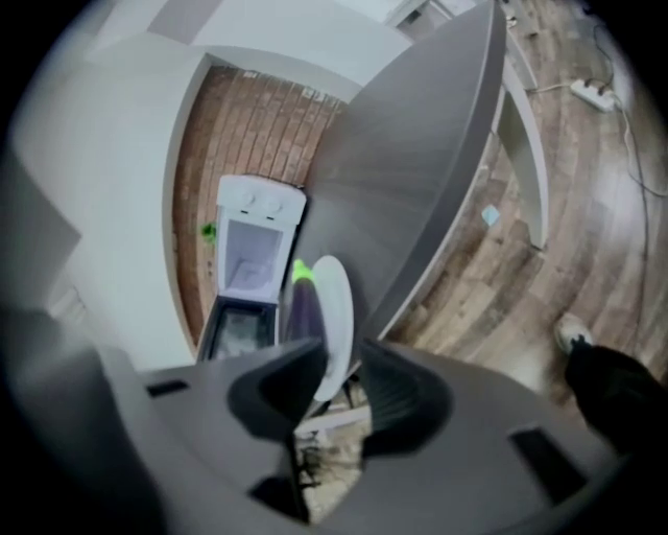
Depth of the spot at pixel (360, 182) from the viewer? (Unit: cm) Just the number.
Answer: 15
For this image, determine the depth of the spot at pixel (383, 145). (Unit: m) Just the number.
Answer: 0.12
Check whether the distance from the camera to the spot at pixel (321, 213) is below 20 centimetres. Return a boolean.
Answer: False
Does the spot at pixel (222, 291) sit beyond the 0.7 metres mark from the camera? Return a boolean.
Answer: False
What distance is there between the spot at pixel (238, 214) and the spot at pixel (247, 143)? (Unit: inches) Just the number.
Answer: 19
